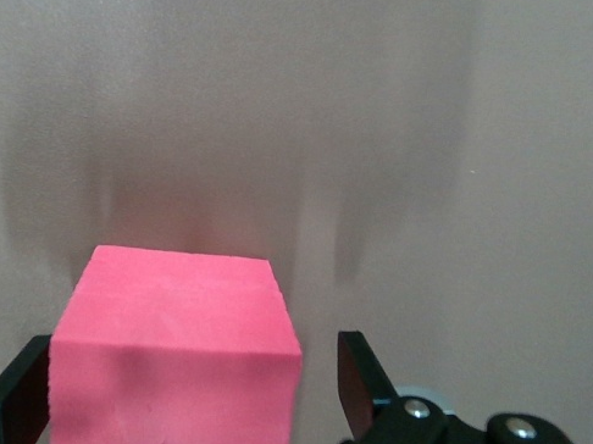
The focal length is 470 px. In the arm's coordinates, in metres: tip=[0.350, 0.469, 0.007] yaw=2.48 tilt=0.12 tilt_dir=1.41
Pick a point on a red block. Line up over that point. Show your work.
Red block: pixel (178, 362)
Spot straight below the gripper: (198, 324)
Error right in the image ≈ -0.004 m
Error up in the image ≈ 0.027 m (measured in the arm's xy plane; from this camera angle, the point appears below the landing spot)
Image right, in the arm's axes = (cos(yaw), sin(yaw)) = (cos(2.48), sin(2.48)) = (-0.789, 0.614)
Image up, in the arm's axes = (-sin(yaw), cos(yaw)) = (-0.614, -0.789)
Move = error right * image right + error up * image up = -0.004 * (-0.789, 0.614) + 0.027 * (-0.614, -0.789) = (-0.013, -0.024) m
Target = tip + move = (0.350, 0.469) + (-0.013, -0.024) = (0.337, 0.445) m
Distance to move = sqrt((-0.013)^2 + (-0.024)^2) = 0.027 m
Lined up already (within 0.02 m)? 0.027 >= 0.02, so no
